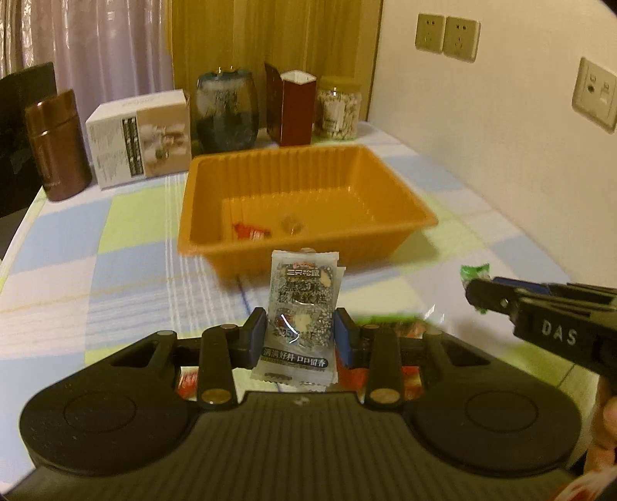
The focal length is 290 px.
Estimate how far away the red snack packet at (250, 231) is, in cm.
33.8
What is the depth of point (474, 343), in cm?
24.4
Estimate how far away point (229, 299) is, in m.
0.281
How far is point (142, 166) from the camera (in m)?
0.435
